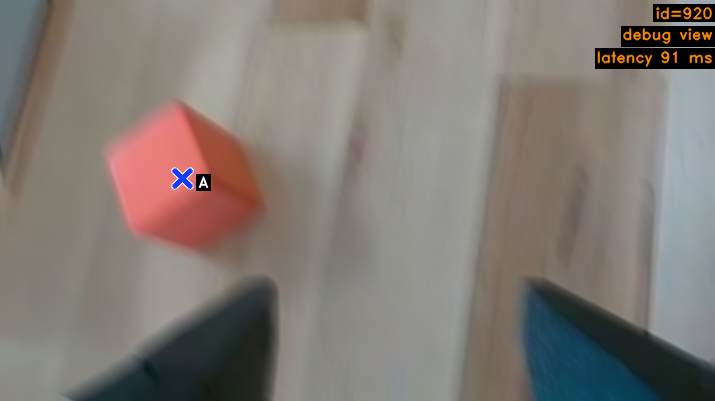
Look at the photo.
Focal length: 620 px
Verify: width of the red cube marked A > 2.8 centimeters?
Yes.
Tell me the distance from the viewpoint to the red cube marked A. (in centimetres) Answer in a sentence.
The range from the camera to the red cube marked A is 17.4 centimeters.
